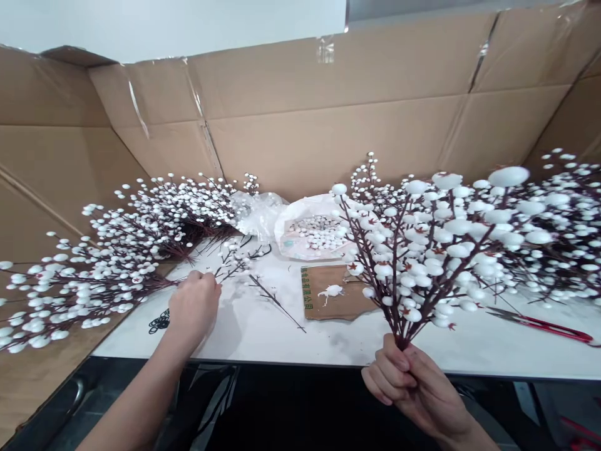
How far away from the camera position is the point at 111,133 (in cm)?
55.5

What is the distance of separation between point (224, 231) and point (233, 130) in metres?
0.422

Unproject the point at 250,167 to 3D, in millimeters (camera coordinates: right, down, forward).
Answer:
(-175, -265, 658)

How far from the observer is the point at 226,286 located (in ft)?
1.393

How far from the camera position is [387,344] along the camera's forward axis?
22.7 cm

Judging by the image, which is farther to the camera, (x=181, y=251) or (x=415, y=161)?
(x=415, y=161)

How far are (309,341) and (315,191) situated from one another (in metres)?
0.566

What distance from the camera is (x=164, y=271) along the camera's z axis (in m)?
0.469

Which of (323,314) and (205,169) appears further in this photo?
(205,169)

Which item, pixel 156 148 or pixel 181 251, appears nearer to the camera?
pixel 181 251

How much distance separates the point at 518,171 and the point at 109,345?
0.562 meters

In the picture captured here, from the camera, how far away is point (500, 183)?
126mm

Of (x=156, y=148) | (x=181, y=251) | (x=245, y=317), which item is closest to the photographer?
(x=245, y=317)

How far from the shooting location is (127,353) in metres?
0.292

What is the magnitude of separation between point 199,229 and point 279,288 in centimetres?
38.4

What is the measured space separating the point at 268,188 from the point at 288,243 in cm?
30.0

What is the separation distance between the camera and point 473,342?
1.040 ft

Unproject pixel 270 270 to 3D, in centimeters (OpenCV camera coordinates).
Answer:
(-7.5, 14.3, 46.8)

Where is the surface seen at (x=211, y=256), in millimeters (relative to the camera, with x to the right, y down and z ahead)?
(-248, 114, 526)

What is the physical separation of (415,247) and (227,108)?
25.61 inches

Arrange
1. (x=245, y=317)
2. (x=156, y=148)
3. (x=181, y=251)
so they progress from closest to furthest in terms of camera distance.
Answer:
(x=245, y=317)
(x=181, y=251)
(x=156, y=148)

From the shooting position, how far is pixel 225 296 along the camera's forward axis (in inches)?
15.64

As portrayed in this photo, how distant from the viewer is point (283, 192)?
70.9 centimetres
